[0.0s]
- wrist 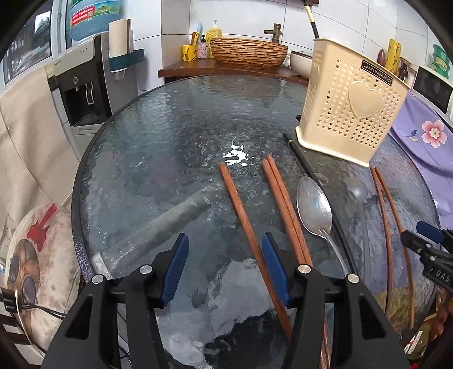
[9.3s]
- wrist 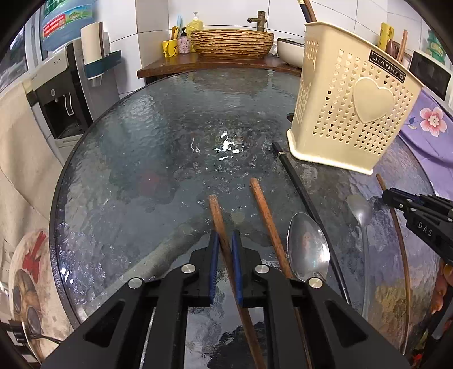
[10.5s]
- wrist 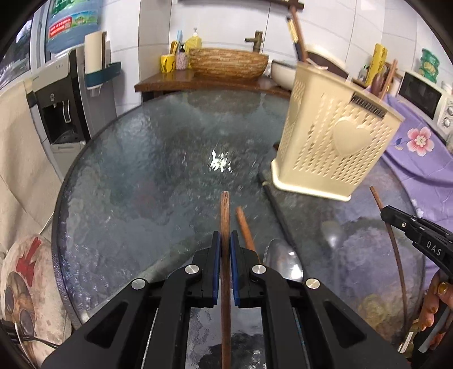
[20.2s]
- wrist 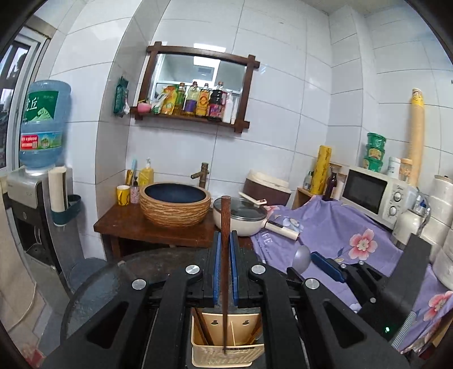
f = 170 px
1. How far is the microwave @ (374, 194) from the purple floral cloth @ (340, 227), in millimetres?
272 mm
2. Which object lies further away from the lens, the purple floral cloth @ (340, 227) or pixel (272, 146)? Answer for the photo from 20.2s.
Pixel (272, 146)
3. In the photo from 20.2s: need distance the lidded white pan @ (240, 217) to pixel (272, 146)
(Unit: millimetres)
643 mm
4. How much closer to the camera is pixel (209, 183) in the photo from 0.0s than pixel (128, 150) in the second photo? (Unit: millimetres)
28 mm
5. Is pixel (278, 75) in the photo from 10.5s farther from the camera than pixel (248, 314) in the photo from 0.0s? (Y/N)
Y
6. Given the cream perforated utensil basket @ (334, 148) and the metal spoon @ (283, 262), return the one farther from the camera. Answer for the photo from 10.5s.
The cream perforated utensil basket
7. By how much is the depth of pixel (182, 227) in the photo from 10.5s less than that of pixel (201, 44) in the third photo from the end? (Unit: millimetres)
345 mm
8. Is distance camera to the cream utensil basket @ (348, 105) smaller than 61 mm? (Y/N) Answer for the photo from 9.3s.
N
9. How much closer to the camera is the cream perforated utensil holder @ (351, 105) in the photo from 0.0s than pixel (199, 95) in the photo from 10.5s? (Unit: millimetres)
310 mm
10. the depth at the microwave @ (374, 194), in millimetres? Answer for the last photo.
688 mm
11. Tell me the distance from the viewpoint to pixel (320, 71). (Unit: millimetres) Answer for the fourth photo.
1051 mm
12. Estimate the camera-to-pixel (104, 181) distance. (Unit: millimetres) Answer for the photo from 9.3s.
165 mm
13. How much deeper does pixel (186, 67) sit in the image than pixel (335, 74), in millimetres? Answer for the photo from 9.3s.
439 mm
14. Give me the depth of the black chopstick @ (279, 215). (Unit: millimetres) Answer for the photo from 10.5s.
193 mm
